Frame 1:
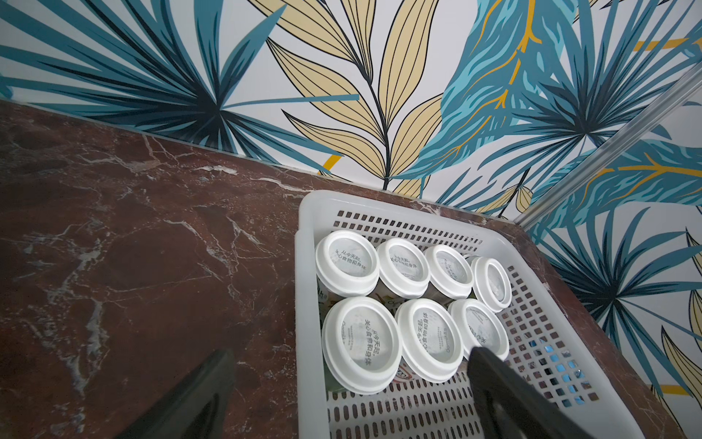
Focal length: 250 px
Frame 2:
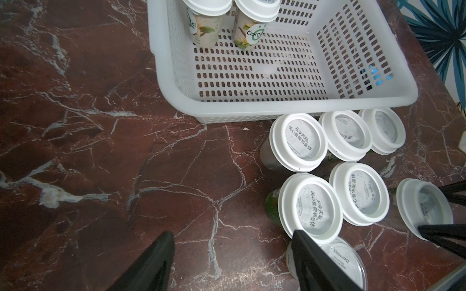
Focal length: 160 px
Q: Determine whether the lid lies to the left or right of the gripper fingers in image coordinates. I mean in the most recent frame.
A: right
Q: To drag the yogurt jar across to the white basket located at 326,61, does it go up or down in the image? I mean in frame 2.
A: down
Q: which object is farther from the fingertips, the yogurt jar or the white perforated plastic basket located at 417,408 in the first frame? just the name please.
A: white perforated plastic basket
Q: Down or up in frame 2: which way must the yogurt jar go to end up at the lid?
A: down
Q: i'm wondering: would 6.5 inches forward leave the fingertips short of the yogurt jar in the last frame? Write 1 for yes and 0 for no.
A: 1
